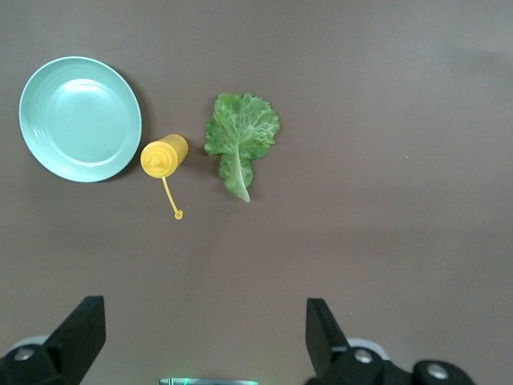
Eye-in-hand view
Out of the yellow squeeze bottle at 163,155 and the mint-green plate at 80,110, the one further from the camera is the mint-green plate.
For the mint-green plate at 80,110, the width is 19.5 centimeters.
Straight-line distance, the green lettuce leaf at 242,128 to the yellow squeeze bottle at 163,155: 16.9 centimeters.
